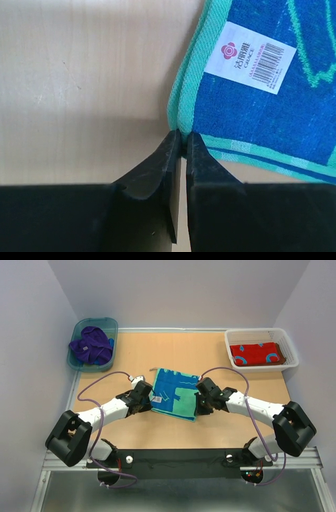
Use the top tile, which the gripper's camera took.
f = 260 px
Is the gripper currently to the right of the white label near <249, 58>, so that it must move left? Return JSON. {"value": false}
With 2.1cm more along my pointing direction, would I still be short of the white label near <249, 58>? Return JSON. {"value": true}
